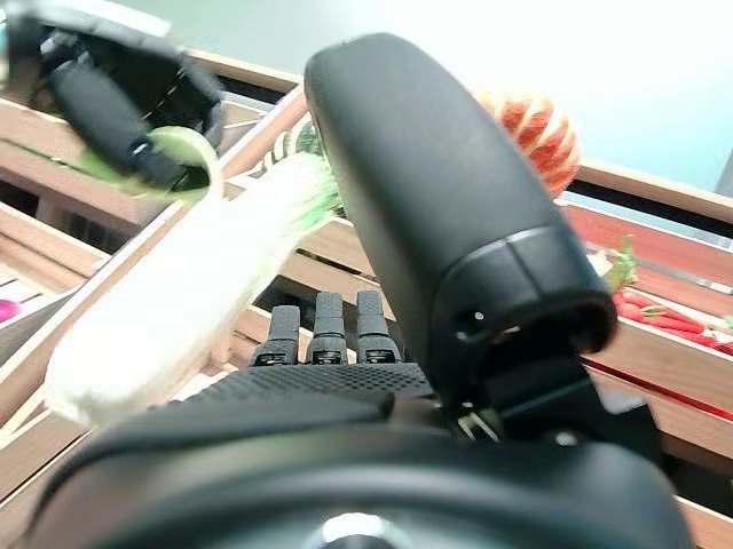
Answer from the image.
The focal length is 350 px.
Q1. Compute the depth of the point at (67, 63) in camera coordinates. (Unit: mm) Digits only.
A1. 212

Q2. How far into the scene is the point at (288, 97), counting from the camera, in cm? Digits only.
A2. 68.9

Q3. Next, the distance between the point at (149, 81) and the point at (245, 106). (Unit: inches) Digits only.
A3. 23.3

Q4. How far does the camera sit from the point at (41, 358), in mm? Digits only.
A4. 399

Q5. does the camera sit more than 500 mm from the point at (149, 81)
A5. no

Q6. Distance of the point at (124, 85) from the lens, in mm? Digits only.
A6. 239

